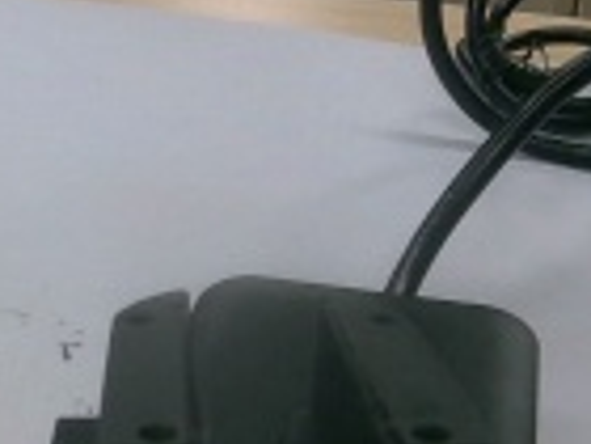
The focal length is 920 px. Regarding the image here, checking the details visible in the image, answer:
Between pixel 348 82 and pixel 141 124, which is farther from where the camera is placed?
pixel 348 82

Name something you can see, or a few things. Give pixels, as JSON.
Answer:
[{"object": "adapter", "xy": [470, 361]}]

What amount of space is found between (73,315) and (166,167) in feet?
0.272

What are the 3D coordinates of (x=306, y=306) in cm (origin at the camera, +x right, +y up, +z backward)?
(0.1, -1.5, -16.3)

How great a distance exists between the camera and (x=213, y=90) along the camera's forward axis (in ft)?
1.201

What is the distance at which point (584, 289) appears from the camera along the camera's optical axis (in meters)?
0.263

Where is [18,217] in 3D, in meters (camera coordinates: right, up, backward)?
(-0.091, 0.001, -0.293)

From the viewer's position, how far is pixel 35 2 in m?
0.452

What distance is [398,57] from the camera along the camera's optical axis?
38.9cm

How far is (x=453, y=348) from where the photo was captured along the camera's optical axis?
15.6 cm

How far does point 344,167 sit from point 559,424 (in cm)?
12.7

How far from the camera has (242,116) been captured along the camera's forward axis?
1.141 feet

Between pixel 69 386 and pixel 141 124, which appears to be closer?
pixel 69 386

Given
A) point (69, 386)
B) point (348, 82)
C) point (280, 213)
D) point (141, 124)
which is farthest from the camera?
point (348, 82)

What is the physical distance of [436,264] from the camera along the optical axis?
0.890ft

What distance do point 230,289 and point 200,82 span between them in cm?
21.9

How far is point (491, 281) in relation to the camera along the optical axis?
265 mm

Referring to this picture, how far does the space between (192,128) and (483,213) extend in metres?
0.111
